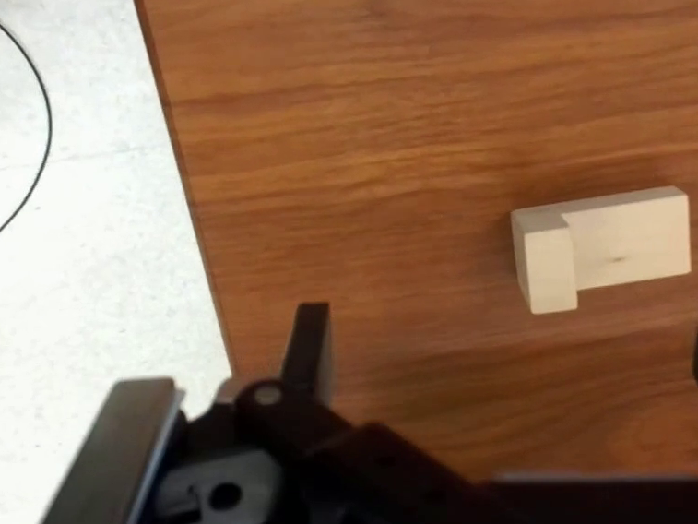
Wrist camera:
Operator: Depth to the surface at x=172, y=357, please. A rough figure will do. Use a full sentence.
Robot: The distance between the lens and the surface at x=172, y=357 is 115 centimetres.
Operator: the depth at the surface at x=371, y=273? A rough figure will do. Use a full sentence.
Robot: Measured from the camera, the surface at x=371, y=273 is 26 centimetres away.
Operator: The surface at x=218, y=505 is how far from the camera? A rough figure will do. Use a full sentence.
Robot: Measured from the camera, the surface at x=218, y=505 is 11 centimetres away.
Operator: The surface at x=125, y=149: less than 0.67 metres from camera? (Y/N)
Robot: N.
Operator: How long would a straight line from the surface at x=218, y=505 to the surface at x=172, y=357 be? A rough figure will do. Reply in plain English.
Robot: Straight-line distance, the surface at x=218, y=505 to the surface at x=172, y=357: 108 centimetres.
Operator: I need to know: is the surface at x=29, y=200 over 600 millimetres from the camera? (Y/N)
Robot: Y.
